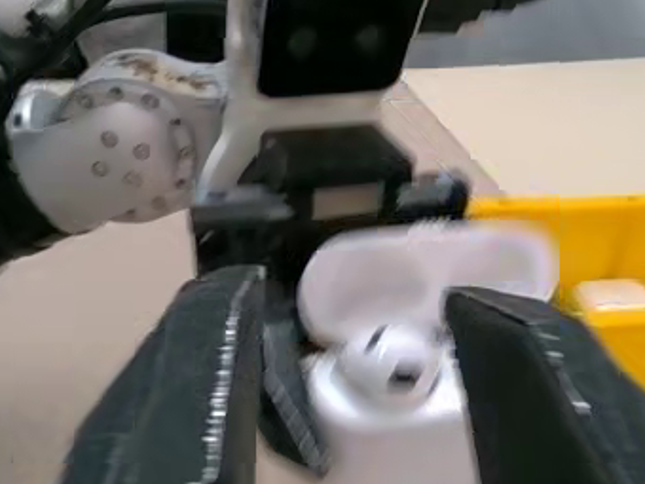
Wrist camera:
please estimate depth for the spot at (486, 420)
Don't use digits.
eight centimetres
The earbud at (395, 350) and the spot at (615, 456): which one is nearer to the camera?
the spot at (615, 456)
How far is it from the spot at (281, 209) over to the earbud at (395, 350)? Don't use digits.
six centimetres
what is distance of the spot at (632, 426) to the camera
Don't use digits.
seven centimetres
